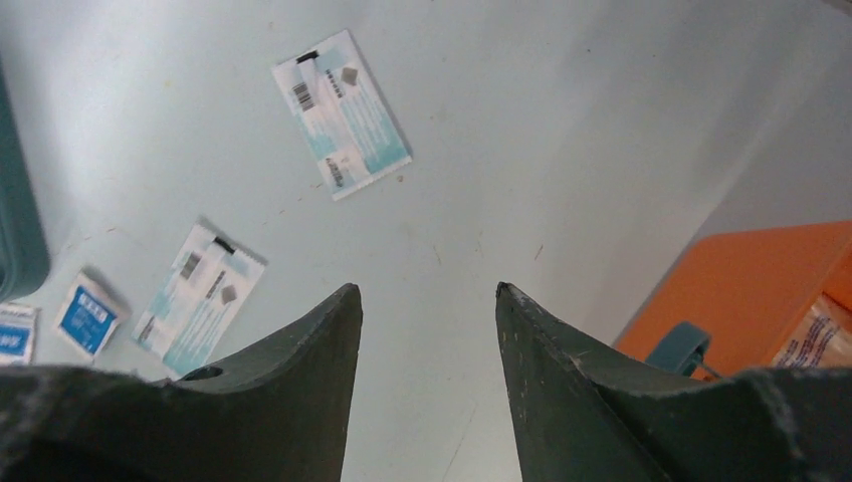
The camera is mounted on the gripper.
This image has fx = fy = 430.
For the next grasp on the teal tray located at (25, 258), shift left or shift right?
left
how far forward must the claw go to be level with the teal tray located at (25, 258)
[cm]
around 9.6 cm
